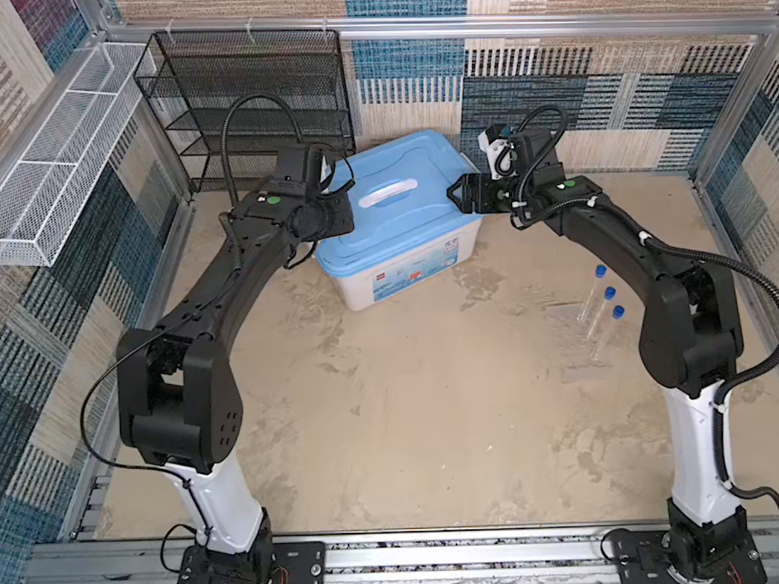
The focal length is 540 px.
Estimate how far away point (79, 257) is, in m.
0.883
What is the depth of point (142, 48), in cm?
91.3
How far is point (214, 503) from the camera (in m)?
0.556
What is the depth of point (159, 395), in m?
0.493
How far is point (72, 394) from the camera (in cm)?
85.3
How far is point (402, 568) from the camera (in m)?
0.757
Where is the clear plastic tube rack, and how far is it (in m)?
(583, 343), 0.927 m
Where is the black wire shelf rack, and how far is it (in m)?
(234, 100), 0.726 m
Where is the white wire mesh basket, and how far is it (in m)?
(35, 214), 0.718 m
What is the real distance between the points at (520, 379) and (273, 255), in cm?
52.9
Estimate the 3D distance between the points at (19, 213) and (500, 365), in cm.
76.0
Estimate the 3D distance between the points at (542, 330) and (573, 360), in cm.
7.5
